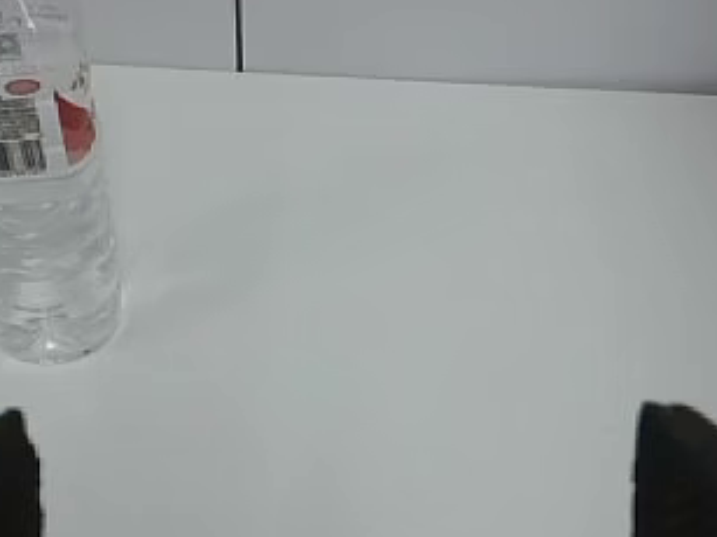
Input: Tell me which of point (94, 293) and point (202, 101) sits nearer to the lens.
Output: point (94, 293)
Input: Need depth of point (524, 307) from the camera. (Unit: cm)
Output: 55.9 centimeters
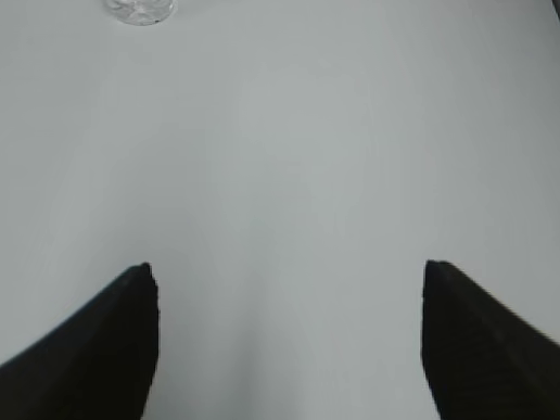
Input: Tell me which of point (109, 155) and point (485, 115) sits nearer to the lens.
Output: point (109, 155)
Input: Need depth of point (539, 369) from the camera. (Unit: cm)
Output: 7.6 centimeters
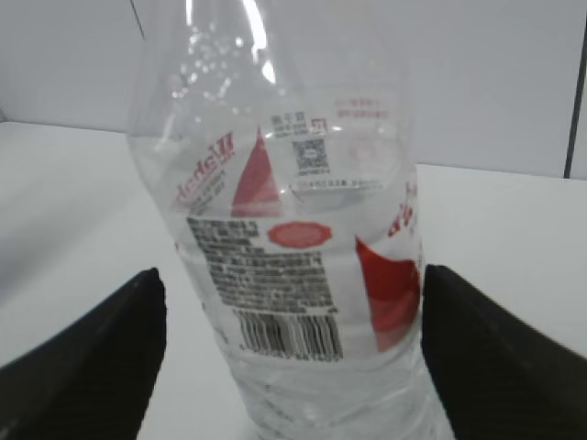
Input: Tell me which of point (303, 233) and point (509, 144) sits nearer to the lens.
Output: point (303, 233)
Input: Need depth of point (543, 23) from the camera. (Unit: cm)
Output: 28.0 centimeters
